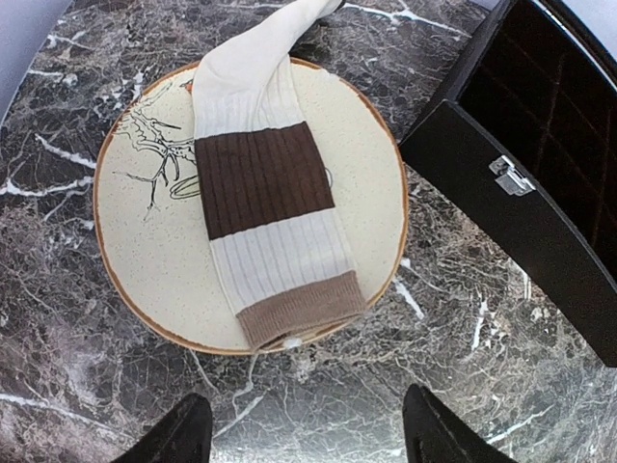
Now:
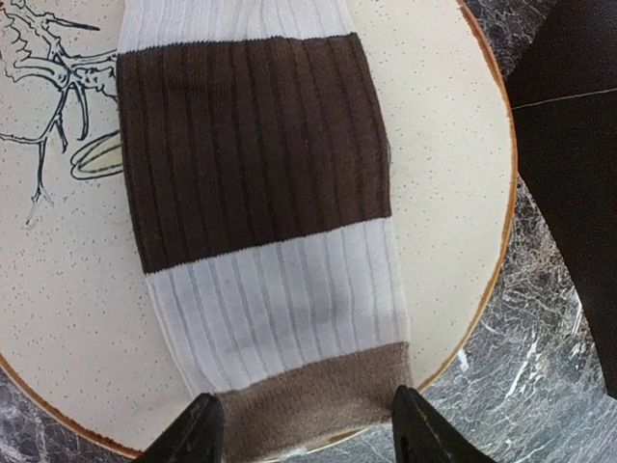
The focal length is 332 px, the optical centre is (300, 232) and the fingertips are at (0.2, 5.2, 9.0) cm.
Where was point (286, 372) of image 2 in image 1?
[286, 291]
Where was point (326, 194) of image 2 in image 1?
[298, 197]
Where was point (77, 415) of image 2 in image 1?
[162, 322]
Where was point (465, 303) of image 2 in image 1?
[389, 250]
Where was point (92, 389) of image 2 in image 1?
[172, 308]
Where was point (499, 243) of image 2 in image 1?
[402, 213]
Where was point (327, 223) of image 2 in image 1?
[300, 211]
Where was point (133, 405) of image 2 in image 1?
[197, 318]
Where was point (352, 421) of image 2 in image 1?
[326, 314]
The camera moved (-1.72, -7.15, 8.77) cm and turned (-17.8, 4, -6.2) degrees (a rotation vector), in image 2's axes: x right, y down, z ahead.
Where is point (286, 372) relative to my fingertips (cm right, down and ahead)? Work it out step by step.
Match in image 1: (286, 291)
Lens distortion: small
With the camera's turn undone = (286, 291) rotated by (17.8, -4, 6.2) degrees = (262, 184)
Shift in y = 184 - 372 = -188 px
Pixels from centre = 184 - 232 = -48 px
Depth = (focal length * move down - pixels from centre * move ahead) / shift = (332 * (-7.15) - (-48) * 8.77) / (-188) = (-2373.8 - (-420.96)) / (-188) = -1952.84 / (-188) = 10.4 cm
Right of the camera ~ -0.4 cm
Down from the camera ~ 4.6 cm
Offset = (right, down, depth) - fingertips = (-0.4, 4.6, 10.4) - (0.2, 5.2, 9.0) = (-0.6, -0.6, 1.4) cm
Is that point where the fingertips would close? maybe
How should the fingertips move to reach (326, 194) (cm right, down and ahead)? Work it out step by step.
Match in image 1: (298, 197)
Lens distortion: small
With the camera's turn undone = (298, 197) rotated by (17.8, -4, 6.2) degrees = (284, 84)
Shift in y = 84 - 194 = -110 px
Pixels from centre = 84 - 232 = -148 px
Depth = (focal length * move down - pixels from centre * move ahead) / shift = (332 * (-7.15) - (-148) * 8.77) / (-110) = (-2373.8 - (-1297.96)) / (-110) = -1075.84 / (-110) = 9.8 cm
Right of the camera = (x - centre x) * depth / focal length = (326 - 300) * 9.8 / 332 = 0.8 cm
Down from the camera = (y - centre y) * depth / focal length = (194 - 232) * 9.8 / 332 = -1.1 cm
Offset = (right, down, depth) - fingertips = (0.8, -1.1, 9.8) - (0.2, 5.2, 9.0) = (0.6, -6.3, 0.8) cm
Is that point where the fingertips would close? no
